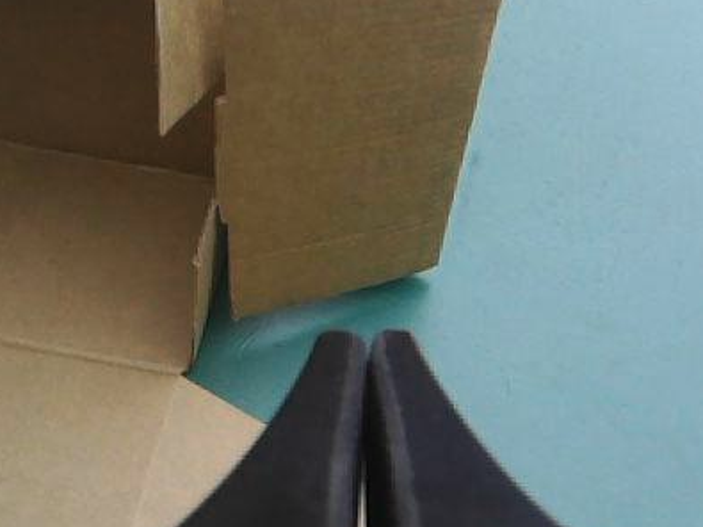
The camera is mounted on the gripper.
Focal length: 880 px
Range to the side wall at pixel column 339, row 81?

0.308 metres

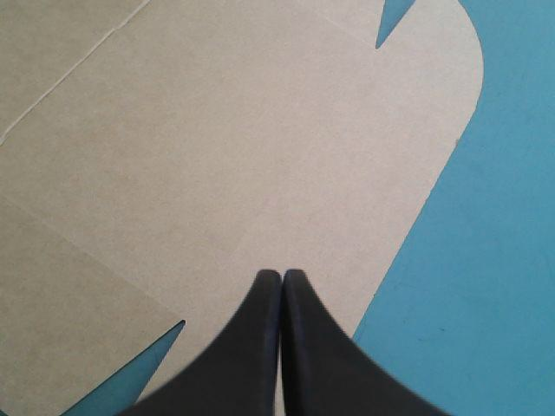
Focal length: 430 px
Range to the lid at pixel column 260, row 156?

0.328 metres

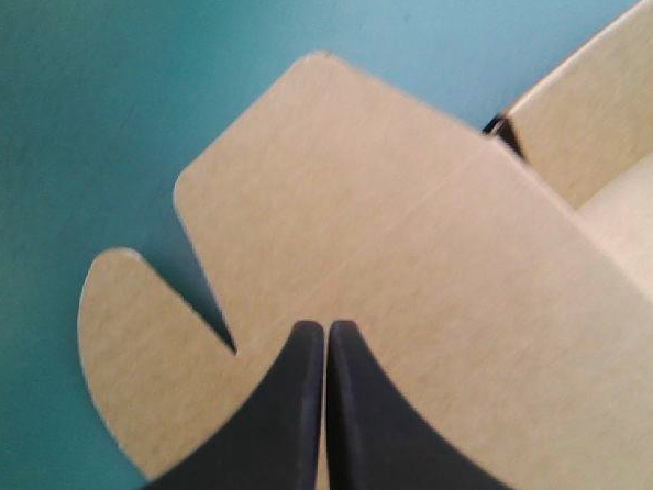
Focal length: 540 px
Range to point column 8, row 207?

0.351 metres

